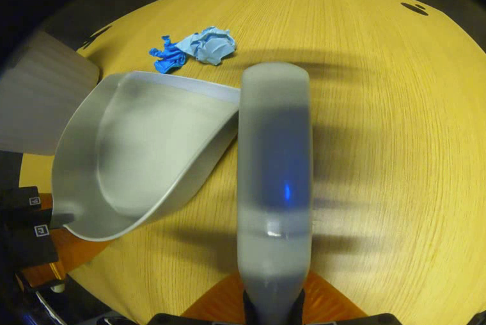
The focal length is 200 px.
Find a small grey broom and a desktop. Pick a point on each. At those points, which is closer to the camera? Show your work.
Small grey broom: at (274, 179), depth ≈ 8.1 cm
Desktop: at (421, 146), depth ≈ 12.8 cm
Depths: 8.1 < 12.8
Answer: small grey broom
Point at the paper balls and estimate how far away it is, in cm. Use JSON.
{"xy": [198, 50], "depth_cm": 13.7}
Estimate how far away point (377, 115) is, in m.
0.135
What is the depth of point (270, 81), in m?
0.079
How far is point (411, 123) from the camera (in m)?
0.130
